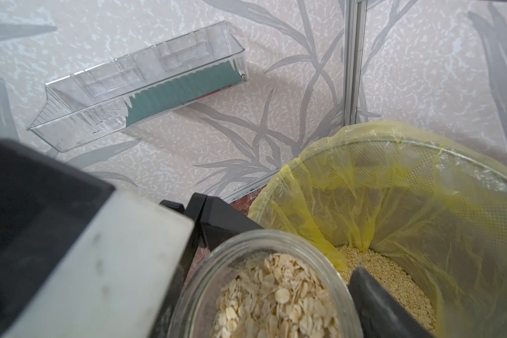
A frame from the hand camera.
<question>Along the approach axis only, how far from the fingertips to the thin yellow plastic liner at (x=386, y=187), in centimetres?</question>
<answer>In the gripper's forward direction, the gap from the tips to the thin yellow plastic liner at (x=386, y=187) measures 18.1cm.</answer>
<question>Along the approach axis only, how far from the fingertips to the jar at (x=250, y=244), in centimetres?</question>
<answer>In the gripper's forward direction, the gap from the tips to the jar at (x=250, y=244) measures 0.8cm.</answer>
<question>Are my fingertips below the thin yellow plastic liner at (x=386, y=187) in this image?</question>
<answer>Yes.</answer>
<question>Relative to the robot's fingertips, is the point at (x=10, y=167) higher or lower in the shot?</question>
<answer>The point at (x=10, y=167) is higher in the shot.</answer>
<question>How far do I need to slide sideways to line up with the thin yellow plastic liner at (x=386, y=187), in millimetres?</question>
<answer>The lateral move that lines the hand up with the thin yellow plastic liner at (x=386, y=187) is 175mm to the right.</answer>
